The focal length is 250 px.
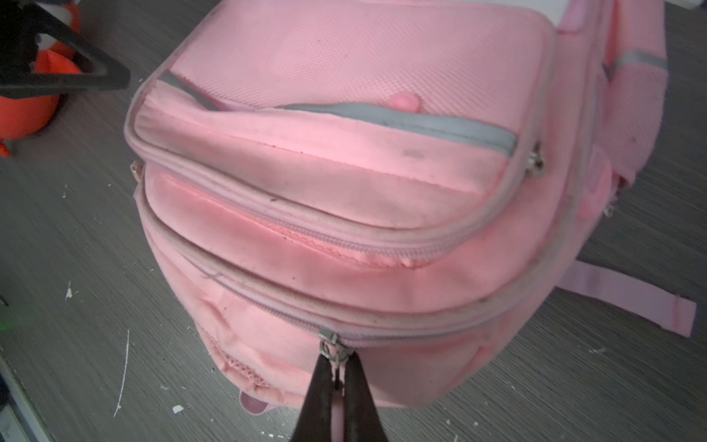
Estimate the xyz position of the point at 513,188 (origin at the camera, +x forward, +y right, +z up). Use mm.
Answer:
(78, 55, 10)

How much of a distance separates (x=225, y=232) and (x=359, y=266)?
0.057 metres

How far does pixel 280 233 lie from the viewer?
9.8 cm

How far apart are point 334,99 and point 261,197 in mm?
50

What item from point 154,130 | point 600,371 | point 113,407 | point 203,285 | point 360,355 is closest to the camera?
point 360,355

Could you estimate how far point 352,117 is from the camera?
0.316 feet

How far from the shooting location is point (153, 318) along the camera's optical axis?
0.884 ft

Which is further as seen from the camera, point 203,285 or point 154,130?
point 154,130

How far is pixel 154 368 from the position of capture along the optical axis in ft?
0.847

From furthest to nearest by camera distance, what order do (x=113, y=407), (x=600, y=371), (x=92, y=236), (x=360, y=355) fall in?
1. (x=92, y=236)
2. (x=113, y=407)
3. (x=600, y=371)
4. (x=360, y=355)

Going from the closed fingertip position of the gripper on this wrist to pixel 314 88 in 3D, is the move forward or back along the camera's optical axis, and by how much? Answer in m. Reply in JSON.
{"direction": "forward", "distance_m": 0.020}

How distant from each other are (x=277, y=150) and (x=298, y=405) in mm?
129

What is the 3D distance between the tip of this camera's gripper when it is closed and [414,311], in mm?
37

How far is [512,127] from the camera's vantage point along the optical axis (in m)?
0.081

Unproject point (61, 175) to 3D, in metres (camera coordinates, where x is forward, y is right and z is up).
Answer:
(0.334, -0.377, 0.059)

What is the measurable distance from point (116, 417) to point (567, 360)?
425 millimetres

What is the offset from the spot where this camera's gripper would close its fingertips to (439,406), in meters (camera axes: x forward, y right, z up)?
(0.112, 0.083, -0.093)

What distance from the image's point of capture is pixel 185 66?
0.163 meters

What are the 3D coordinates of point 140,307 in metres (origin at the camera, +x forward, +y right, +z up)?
(0.275, -0.223, -0.089)

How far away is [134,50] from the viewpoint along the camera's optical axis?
35.3 centimetres

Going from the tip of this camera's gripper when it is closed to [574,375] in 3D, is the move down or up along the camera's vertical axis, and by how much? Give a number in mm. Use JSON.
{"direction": "down", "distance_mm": 62}

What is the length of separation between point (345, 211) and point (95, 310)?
35.9cm

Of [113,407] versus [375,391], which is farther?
[113,407]

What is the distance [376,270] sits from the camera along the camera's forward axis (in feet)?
0.278

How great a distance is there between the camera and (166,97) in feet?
0.501

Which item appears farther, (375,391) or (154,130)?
(154,130)

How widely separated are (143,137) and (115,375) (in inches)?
10.45
